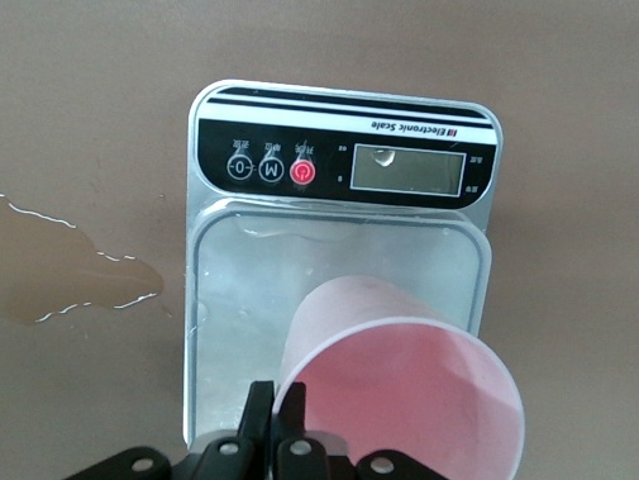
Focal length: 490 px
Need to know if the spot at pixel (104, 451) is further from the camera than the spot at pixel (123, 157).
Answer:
Yep.
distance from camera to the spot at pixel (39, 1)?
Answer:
21.5 cm.
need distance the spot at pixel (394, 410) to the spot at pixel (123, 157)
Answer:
17.5 cm.
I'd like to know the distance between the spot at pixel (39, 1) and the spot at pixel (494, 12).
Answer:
21.3 cm.
